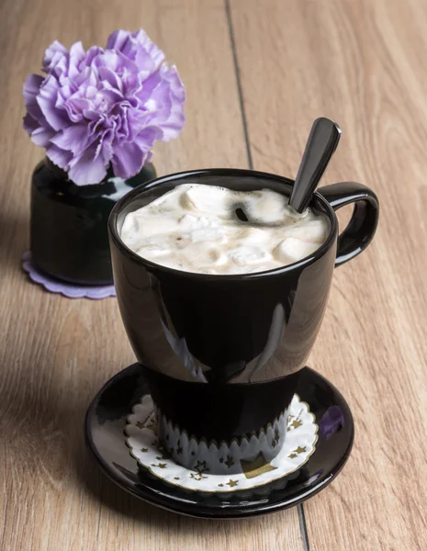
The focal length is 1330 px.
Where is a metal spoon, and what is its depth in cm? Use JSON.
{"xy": [314, 161], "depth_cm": 57.1}
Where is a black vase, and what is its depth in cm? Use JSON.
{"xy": [75, 223], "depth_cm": 71.5}
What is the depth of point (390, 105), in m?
0.900
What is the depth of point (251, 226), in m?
0.566
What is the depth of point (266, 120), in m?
0.883
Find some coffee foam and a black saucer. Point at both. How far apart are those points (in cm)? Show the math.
Coffee foam: at (223, 230), depth: about 56.4 cm
Black saucer: at (206, 503), depth: about 55.0 cm
Offset across the image: about 11.4 cm
Depth offset = 56.4 - 55.0 = 1.4 cm
Total distance = sqrt(offset across the image^2 + depth offset^2) = sqrt(11.4^2 + 1.4^2) = 11.5 cm
